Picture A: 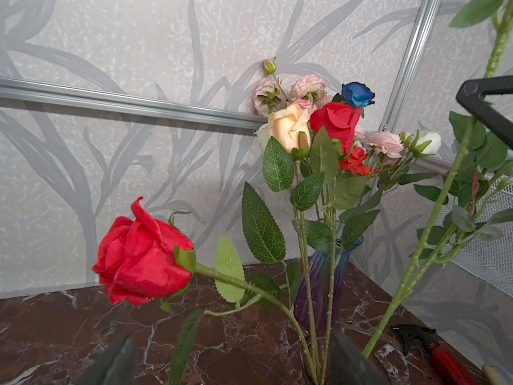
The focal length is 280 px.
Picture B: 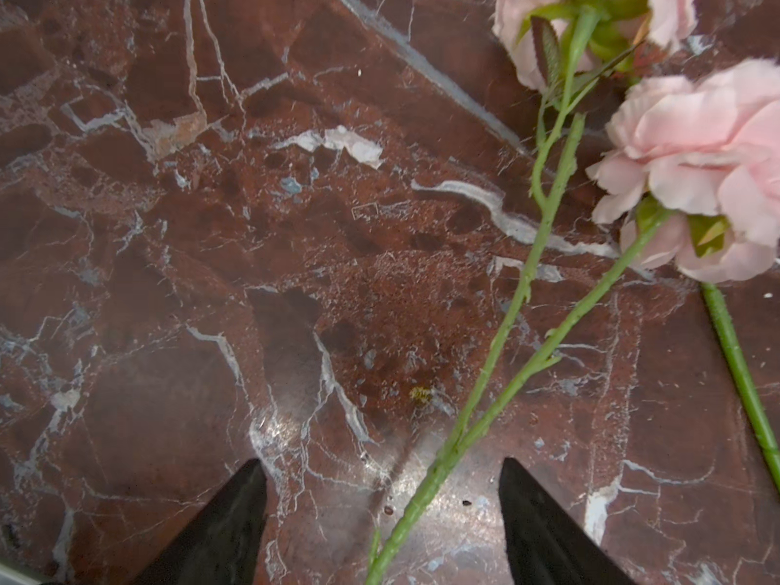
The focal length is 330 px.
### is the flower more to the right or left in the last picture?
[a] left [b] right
b

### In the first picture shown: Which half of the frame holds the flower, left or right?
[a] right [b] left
b

